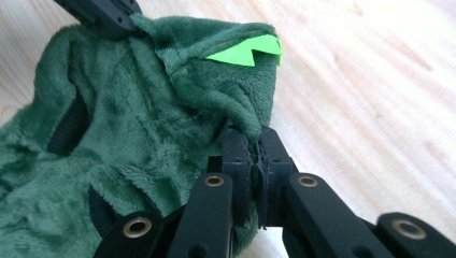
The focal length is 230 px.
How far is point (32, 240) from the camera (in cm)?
11.2
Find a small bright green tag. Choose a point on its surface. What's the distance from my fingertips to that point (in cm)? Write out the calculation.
Where the fingertips would meet: at (246, 142), depth ~ 11.2 cm
Small bright green tag: at (238, 55), depth ~ 10.4 cm
Forward = object depth - fingertip depth = 10.4 - 11.2 = -0.8 cm
Right of the fingertips ~ -0.4 cm
Down from the fingertips ~ -3.9 cm
Total distance = sqrt(forward**2 + right**2 + down**2) = sqrt((-0.8)**2 + (-0.4)**2 + (-3.9)**2) = 4.0 cm
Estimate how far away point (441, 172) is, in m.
0.156
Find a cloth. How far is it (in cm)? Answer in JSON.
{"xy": [124, 119], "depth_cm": 12.4}
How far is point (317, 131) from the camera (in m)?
0.168
